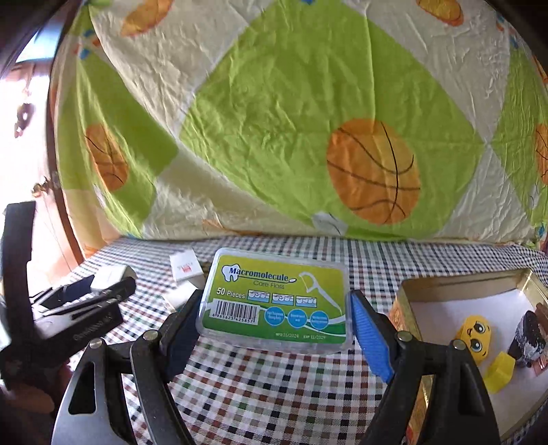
What's farther from the viewpoint: point column 421, row 84 or point column 415, row 237? Tell me briefly.
Farther: point column 415, row 237
What's farther from the viewpoint: point column 258, row 400 or point column 216, row 371? Tell me briefly.
Farther: point column 216, row 371
What's farther from the viewpoint: point column 151, row 359 or point column 206, row 139? Tell me briefly.
Farther: point column 206, row 139
